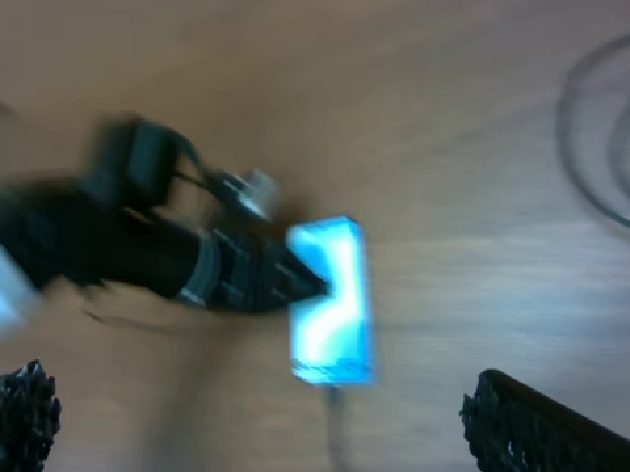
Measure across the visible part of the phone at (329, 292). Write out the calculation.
Actual span ≈ 16.0 cm
Edges: (327, 219), (332, 385)
Span in pixels = √((332 - 327)² + (385 - 219)²) = 166 px
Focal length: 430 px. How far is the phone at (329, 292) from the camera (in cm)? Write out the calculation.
Depth = focal length × actual span / span in pixels = 430 × 16.0 / 166 = 41.4 cm
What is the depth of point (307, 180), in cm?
46.4
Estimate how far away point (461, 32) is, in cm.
41.7
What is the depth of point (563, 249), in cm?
33.5
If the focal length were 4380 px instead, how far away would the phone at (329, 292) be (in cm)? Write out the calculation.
Depth = focal length × actual span / span in pixels = 4380 × 16.0 / 166 = 422.2 cm
